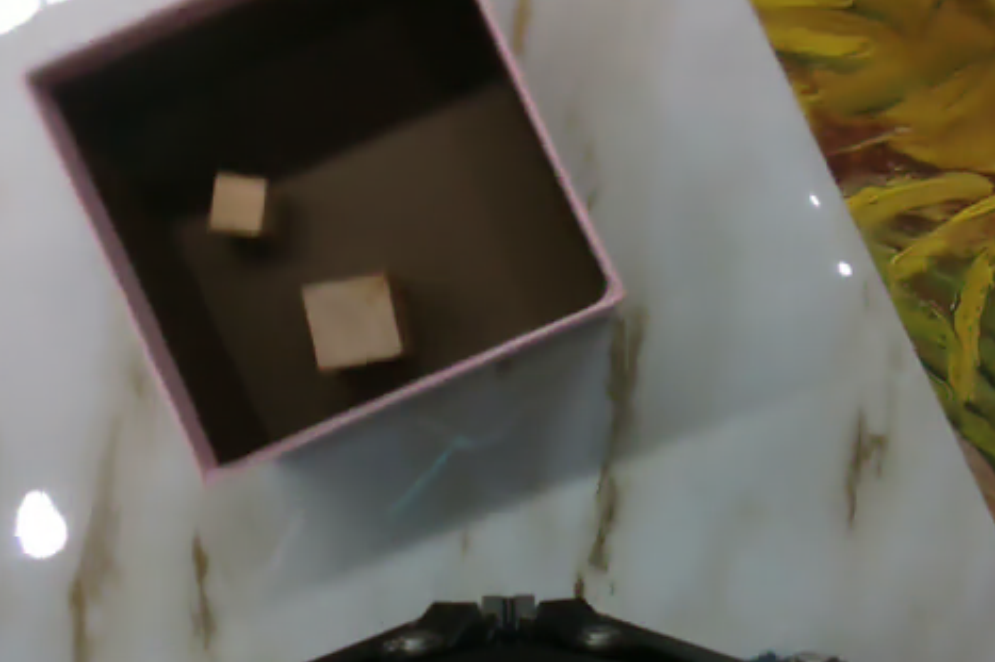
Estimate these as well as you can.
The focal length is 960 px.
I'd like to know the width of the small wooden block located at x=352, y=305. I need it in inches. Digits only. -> 1.2
